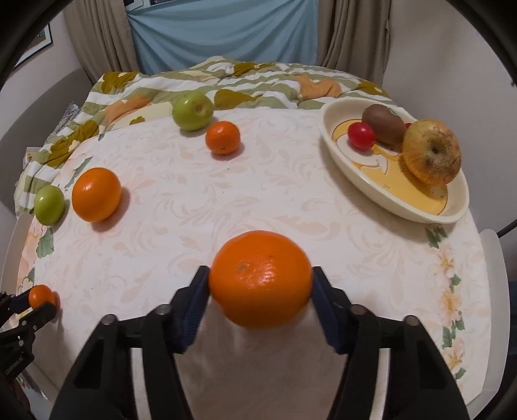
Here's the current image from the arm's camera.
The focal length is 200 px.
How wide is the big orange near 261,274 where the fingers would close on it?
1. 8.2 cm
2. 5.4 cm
2
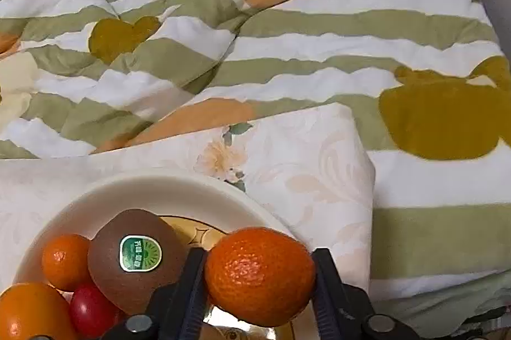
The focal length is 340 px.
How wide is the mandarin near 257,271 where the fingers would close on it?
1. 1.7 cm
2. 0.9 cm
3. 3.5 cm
3
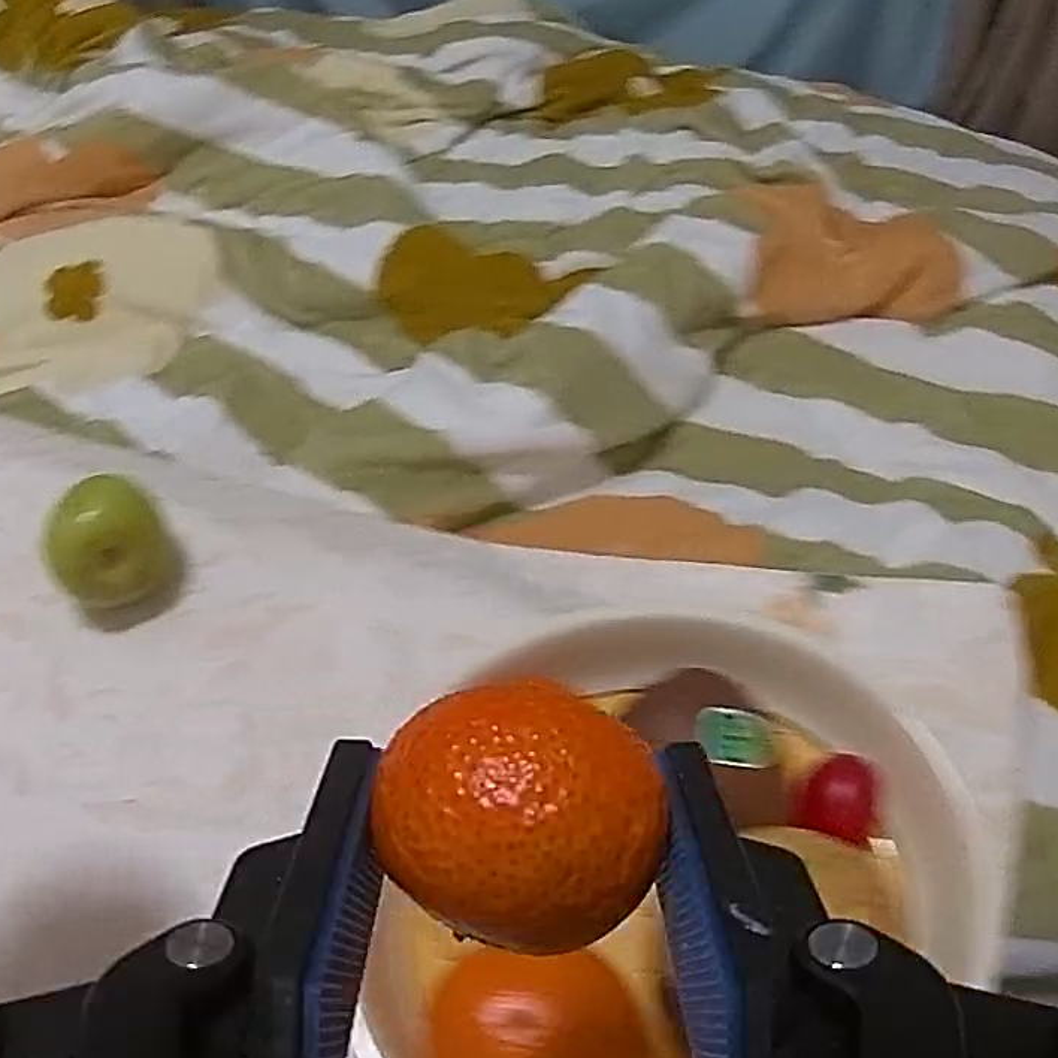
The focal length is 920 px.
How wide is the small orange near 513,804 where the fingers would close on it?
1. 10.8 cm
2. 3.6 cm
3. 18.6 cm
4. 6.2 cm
2
